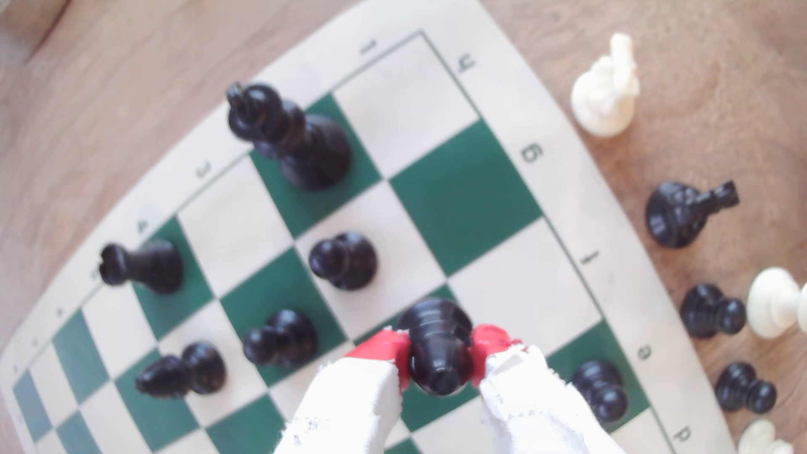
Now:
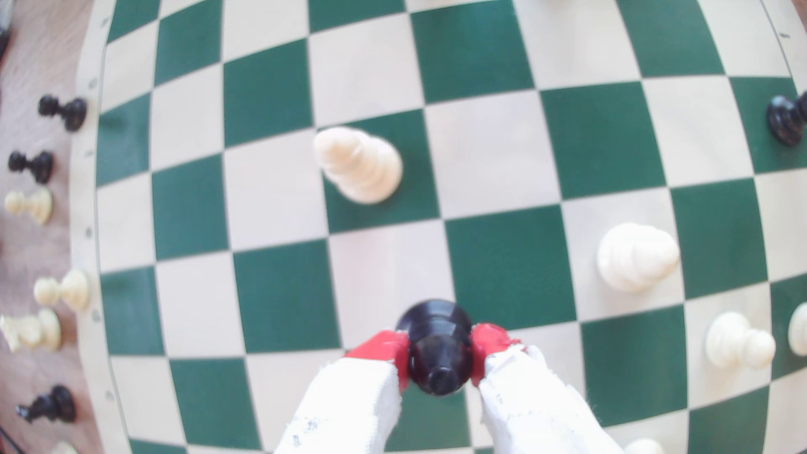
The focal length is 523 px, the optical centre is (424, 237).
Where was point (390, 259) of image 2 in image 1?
out of view
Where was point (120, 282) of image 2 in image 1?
out of view
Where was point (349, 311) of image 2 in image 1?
out of view
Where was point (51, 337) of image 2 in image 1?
out of view
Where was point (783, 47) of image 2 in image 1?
[586, 278]
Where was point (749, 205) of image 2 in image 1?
out of view
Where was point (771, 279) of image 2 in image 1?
out of view
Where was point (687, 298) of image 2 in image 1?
out of view
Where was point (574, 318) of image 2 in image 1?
out of view
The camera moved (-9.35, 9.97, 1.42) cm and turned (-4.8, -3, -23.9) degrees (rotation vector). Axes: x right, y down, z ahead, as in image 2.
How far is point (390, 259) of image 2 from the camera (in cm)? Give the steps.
Same point in image 1: out of view, so can't triangulate
Depth by eye: about 16.2 cm
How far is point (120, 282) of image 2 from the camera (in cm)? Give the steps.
Same point in image 1: out of view, so can't triangulate
Depth by eye: about 17.8 cm
